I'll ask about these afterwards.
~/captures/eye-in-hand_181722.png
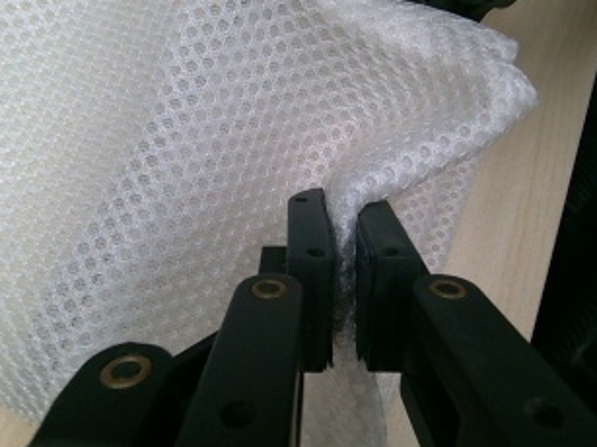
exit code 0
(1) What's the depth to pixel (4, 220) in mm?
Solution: 109 millimetres
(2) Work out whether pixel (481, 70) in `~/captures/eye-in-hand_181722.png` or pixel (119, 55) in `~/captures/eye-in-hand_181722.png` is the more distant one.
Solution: pixel (119, 55) in `~/captures/eye-in-hand_181722.png`
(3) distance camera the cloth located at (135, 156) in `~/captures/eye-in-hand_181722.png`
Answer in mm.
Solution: 112 millimetres
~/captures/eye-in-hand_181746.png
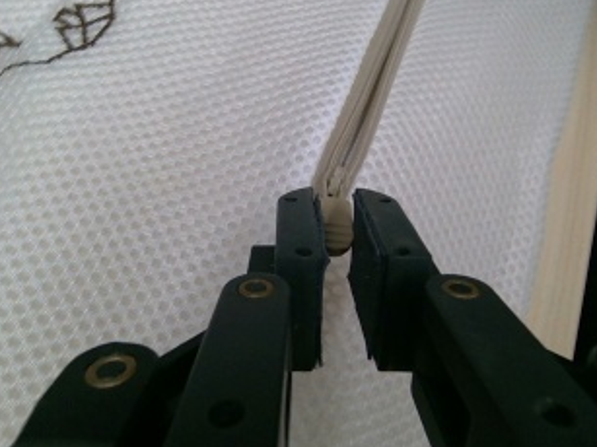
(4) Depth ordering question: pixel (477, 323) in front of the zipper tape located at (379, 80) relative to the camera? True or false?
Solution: true
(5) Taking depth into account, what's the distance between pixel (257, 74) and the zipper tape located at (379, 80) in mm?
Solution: 48 millimetres
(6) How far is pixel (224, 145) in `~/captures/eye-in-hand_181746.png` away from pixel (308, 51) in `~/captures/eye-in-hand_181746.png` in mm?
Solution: 53 millimetres
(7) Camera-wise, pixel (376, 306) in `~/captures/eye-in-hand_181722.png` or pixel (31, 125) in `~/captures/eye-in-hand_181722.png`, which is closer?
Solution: pixel (376, 306) in `~/captures/eye-in-hand_181722.png`
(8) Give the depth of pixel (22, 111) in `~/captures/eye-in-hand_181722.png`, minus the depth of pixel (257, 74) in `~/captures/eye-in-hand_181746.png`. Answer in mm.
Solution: -31 millimetres
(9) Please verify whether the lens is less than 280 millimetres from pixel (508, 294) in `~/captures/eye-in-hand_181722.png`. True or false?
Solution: true
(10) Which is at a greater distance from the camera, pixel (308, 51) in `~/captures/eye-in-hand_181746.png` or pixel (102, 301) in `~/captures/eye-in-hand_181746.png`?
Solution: pixel (308, 51) in `~/captures/eye-in-hand_181746.png`
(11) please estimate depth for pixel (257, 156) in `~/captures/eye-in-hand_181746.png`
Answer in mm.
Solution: 153 millimetres
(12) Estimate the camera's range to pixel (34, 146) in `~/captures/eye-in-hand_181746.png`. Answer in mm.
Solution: 141 millimetres
